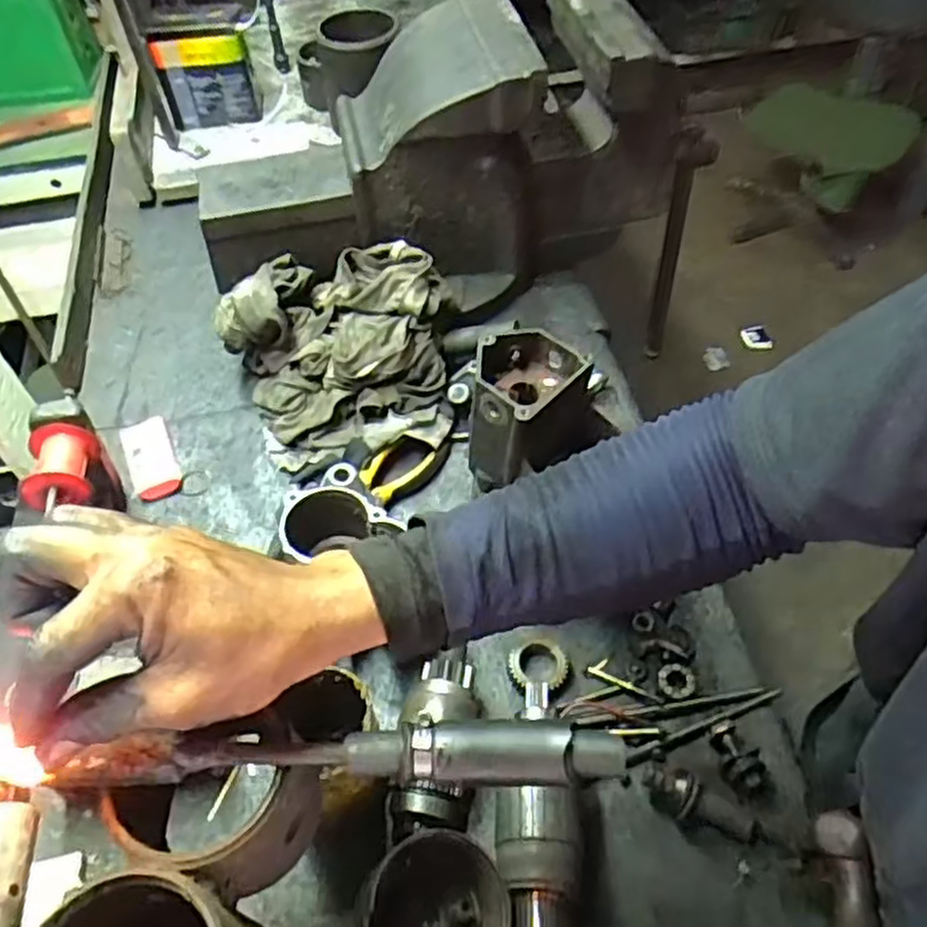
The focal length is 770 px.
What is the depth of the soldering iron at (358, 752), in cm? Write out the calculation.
Edges: (71, 756), (626, 752)
True size parallel to the image plane: about 25.4 cm
Size in pixels = sqrt((626 - 71)^2 + (756 - 752)^2) = 555 px
Depth = focal length * true size / size in pixels = 770 * 25.4 / 555 = 35.2 cm
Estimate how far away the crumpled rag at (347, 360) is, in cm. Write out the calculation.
Edges: (298, 262), (298, 481)
True size parallel to the image plane: about 22.0 cm
Size in pixels = 481 - 262 = 219 px
Depth = focal length * true size / size in pixels = 770 * 22.0 / 219 = 77.4 cm
